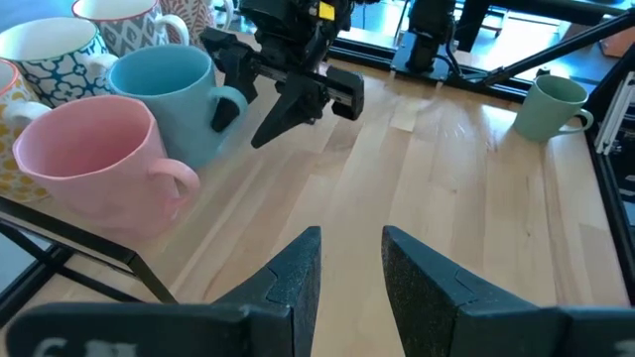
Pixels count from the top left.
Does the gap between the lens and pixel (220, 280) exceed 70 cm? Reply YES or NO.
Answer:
NO
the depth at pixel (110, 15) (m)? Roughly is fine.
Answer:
0.33
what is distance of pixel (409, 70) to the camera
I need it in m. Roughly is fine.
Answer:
0.73
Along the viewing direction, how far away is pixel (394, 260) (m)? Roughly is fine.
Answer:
0.09
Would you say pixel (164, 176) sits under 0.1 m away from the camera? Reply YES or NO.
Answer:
NO
